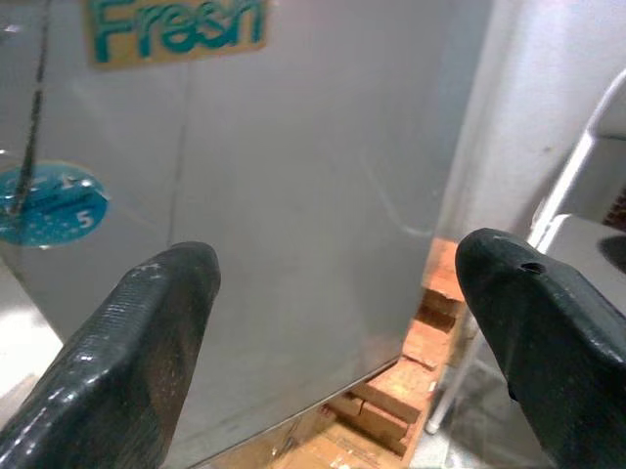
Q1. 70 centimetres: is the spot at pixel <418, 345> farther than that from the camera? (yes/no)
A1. Yes.

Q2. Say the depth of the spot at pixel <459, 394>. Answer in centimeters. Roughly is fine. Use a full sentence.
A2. In this image, the depth of the spot at pixel <459, 394> is roughly 94 centimetres.

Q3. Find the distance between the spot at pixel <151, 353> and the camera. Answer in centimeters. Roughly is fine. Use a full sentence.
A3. The range from the camera to the spot at pixel <151, 353> is 6 centimetres.

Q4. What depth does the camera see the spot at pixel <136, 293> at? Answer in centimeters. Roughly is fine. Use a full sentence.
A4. The spot at pixel <136, 293> has a depth from the camera of 7 centimetres.

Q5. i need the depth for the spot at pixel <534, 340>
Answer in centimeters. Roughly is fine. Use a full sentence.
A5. As far as I can tell, the spot at pixel <534, 340> is 7 centimetres from the camera.

